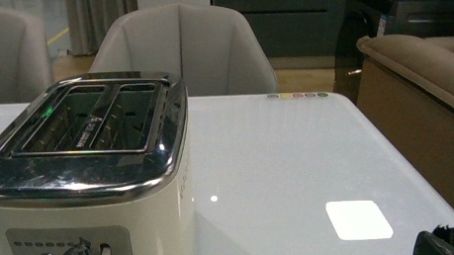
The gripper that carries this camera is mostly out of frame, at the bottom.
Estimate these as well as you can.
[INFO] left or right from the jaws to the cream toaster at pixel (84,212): Left
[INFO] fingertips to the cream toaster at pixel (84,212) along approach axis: 12.5 centimetres
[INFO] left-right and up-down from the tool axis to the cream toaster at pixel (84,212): 8.5 centimetres to the left and 8.8 centimetres down
